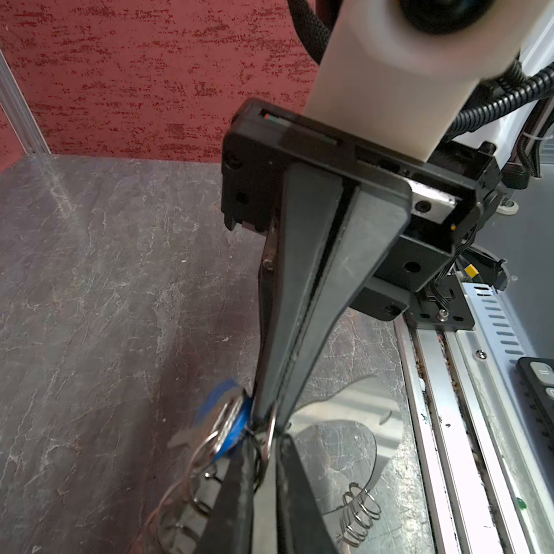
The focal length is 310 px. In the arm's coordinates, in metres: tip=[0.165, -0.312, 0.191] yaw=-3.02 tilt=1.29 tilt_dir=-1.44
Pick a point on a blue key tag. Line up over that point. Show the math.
Blue key tag: at (233, 422)
Going straight down, the gripper lands at: (265, 450)
Gap right in the picture ≈ -0.010 m
Gap up in the picture ≈ 0.006 m
Picture right, in the arm's axes = (cos(yaw), sin(yaw)) = (cos(-3.02), sin(-3.02)) = (-0.993, -0.121)
Picture up, in the arm's axes = (-sin(yaw), cos(yaw)) = (0.121, -0.993)
Move = gap right · picture right + gap up · picture up = -0.010 · (-0.993, -0.121) + 0.006 · (0.121, -0.993) = (0.011, -0.005) m
Goal = tip + move = (0.165, -0.312) + (0.011, -0.005) = (0.176, -0.317) m
Length of the move = √(0.011² + (-0.005)²) = 0.012 m
Lined up before the move (within 0.02 m)? 0.012 < 0.02, so yes
